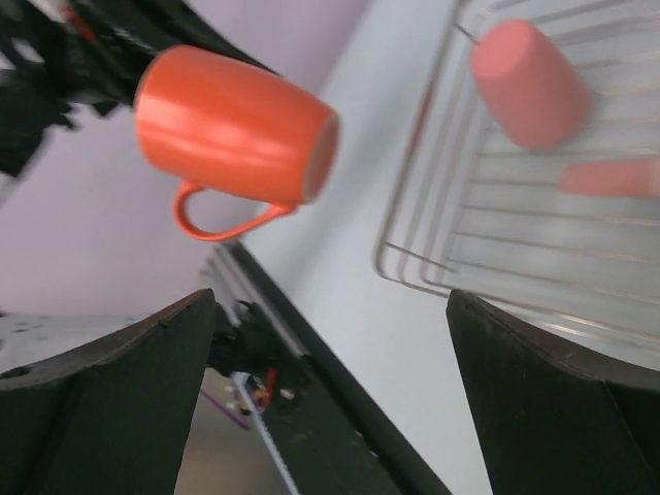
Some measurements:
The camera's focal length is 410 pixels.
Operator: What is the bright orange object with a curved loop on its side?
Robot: It is a mug.
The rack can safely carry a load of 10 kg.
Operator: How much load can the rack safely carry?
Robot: The rack can safely carry 10 kg.
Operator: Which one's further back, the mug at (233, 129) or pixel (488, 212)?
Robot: pixel (488, 212)
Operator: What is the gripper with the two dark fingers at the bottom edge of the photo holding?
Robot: Nothing
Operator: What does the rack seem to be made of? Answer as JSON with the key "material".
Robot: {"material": "metal wire"}
